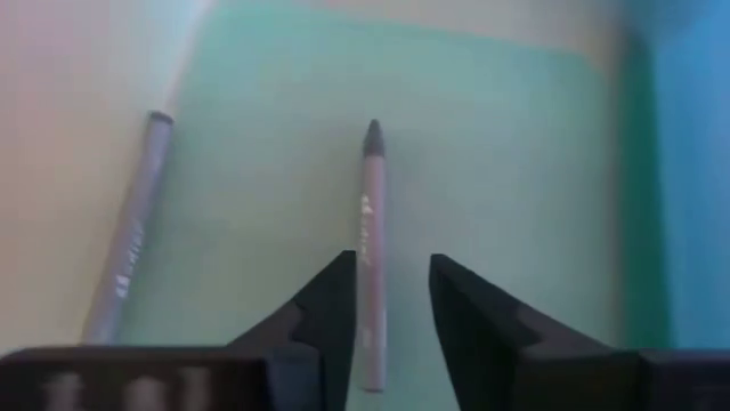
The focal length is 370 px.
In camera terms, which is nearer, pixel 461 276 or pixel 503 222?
pixel 461 276

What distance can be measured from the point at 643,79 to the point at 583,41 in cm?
2.5

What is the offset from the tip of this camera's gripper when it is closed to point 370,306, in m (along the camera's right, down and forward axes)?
(-0.009, 0.012, 0.004)

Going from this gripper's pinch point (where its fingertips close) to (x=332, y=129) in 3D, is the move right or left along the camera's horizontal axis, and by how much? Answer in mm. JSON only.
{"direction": "left", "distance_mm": 22}

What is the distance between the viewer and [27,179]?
5.08 inches

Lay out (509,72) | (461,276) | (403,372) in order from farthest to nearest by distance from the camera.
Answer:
(509,72) → (403,372) → (461,276)

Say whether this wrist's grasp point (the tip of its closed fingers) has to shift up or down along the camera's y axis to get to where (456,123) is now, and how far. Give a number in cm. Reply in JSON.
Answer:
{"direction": "up", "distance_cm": 4.8}

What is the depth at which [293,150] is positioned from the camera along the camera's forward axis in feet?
0.430

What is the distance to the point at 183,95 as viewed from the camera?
13.6cm

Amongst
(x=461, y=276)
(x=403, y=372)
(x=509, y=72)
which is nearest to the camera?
(x=461, y=276)

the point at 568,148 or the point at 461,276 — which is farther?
the point at 568,148

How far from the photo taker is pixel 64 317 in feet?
0.382

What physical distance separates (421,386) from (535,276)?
0.050 metres

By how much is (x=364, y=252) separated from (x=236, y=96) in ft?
0.246

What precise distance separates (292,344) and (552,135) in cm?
11.7

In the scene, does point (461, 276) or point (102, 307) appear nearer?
point (461, 276)

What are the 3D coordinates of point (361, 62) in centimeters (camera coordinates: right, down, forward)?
(-0.1, -5.5, 14.1)

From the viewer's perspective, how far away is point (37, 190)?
0.128 meters

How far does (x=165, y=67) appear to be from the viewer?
0.457 feet

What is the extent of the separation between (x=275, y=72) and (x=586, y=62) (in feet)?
0.385

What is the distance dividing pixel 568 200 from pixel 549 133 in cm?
2.5

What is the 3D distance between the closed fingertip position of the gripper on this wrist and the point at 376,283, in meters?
0.010

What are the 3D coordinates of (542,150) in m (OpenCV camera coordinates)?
(0.063, -0.020, 0.129)

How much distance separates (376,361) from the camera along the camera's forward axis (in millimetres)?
110

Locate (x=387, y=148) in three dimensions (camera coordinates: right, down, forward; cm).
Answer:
(0.8, -2.0, 13.1)

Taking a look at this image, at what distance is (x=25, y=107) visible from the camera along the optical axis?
0.137 m

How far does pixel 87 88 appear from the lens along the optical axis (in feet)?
0.457
